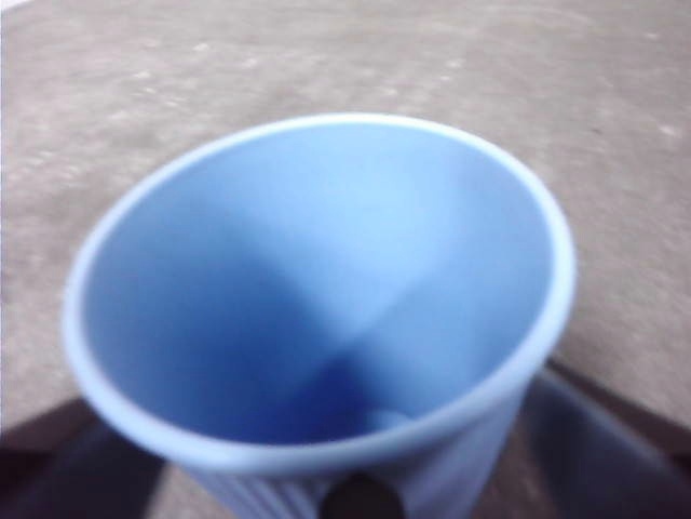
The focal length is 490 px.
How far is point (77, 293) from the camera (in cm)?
7.9
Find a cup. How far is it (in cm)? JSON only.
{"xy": [325, 313], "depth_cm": 13.6}
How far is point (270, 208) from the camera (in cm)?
11.6
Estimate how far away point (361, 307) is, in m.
0.135
